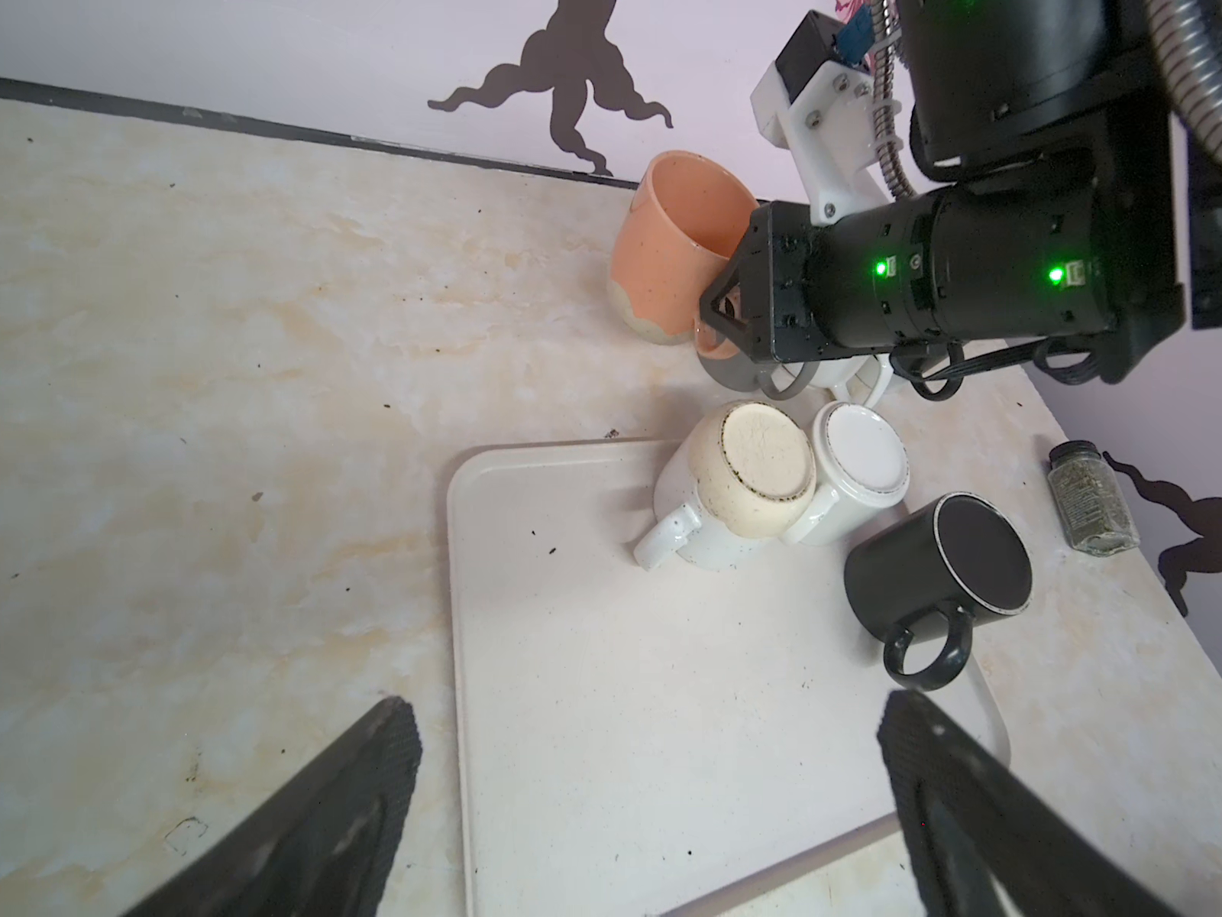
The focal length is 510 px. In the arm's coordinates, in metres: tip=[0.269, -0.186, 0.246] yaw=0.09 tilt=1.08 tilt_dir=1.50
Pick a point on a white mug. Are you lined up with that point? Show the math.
White mug: at (738, 479)
Where the gripper would land if lowered straight down: (514, 783)
Offset right in the image ≈ 0.103 m
Offset up in the image ≈ 0.141 m
Image right, in the arm's axes = (cos(yaw), sin(yaw)) = (cos(0.09), sin(0.09)) = (0.996, 0.090)
Image up, in the arm's axes = (-sin(yaw), cos(yaw)) = (-0.090, 0.996)
Move = offset right × image right + offset up × image up = 0.103 × (0.996, 0.090) + 0.141 × (-0.090, 0.996) = (0.090, 0.150) m
Target = tip + move = (0.269, -0.186) + (0.090, 0.150) = (0.359, -0.036) m
Length of the move = √(0.090² + 0.150²) = 0.175 m
Lined up (within 0.02 m)? 0.175 ≥ 0.02, so no
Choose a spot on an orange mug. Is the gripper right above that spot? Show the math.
Orange mug: at (693, 205)
Where the gripper would land if lowered straight down: (514, 783)
Offset right in the image ≈ 0.066 m
Offset up in the image ≈ 0.319 m
Image right, in the arm's axes = (cos(yaw), sin(yaw)) = (cos(0.09), sin(0.09)) = (0.996, 0.090)
Image up, in the arm's axes = (-sin(yaw), cos(yaw)) = (-0.090, 0.996)
Move = offset right × image right + offset up × image up = 0.066 × (0.996, 0.090) + 0.319 × (-0.090, 0.996) = (0.037, 0.324) m
Target = tip + move = (0.269, -0.186) + (0.037, 0.324) = (0.306, 0.138) m
Length of the move = √(0.037² + 0.324²) = 0.326 m
Lined up (within 0.02 m)? 0.326 ≥ 0.02, so no
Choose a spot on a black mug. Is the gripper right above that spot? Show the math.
Black mug: at (937, 578)
Where the gripper would land if lowered straight down: (514, 783)
Offset right in the image ≈ 0.247 m
Offset up in the image ≈ 0.103 m
Image right, in the arm's axes = (cos(yaw), sin(yaw)) = (cos(0.09), sin(0.09)) = (0.996, 0.090)
Image up, in the arm's axes = (-sin(yaw), cos(yaw)) = (-0.090, 0.996)
Move = offset right × image right + offset up × image up = 0.247 × (0.996, 0.090) + 0.103 × (-0.090, 0.996) = (0.237, 0.125) m
Target = tip + move = (0.269, -0.186) + (0.237, 0.125) = (0.506, -0.061) m
Length of the move = √(0.237² + 0.125²) = 0.268 m
Lined up (within 0.02 m)? 0.268 ≥ 0.02, so no
